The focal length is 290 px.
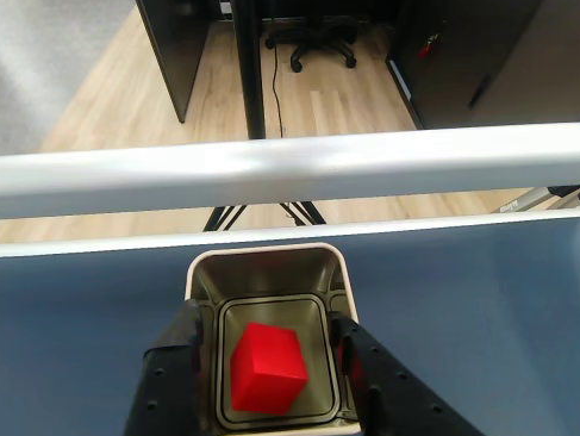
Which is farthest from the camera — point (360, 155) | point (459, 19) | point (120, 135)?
point (120, 135)

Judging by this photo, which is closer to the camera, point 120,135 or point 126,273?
point 126,273

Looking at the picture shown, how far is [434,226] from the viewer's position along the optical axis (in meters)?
0.266

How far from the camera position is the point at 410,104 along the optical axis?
1584mm

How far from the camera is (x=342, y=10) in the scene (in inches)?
74.92

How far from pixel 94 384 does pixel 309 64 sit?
195.6 cm

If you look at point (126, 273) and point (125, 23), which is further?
point (125, 23)

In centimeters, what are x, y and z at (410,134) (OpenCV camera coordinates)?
(8.1, -5.7, 20.1)

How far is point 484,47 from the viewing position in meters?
1.029

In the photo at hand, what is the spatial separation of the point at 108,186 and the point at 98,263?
9.1cm

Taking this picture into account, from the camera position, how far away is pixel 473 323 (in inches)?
9.04

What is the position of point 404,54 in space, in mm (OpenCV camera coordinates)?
(633, -911, 1633)

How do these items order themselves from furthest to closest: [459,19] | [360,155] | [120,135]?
[120,135] > [459,19] > [360,155]

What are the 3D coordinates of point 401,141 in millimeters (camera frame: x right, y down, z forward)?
(74, -51, 198)

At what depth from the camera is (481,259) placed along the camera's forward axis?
0.821ft

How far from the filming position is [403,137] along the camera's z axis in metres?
0.200

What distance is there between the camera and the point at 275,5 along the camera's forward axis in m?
1.853

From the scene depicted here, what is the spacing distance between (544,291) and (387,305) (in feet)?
0.402

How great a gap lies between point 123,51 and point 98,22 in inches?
22.05

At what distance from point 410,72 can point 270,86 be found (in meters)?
0.771

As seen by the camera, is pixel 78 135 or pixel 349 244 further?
pixel 78 135

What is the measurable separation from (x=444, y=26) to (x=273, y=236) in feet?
4.715

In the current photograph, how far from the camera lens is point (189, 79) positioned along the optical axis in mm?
1658
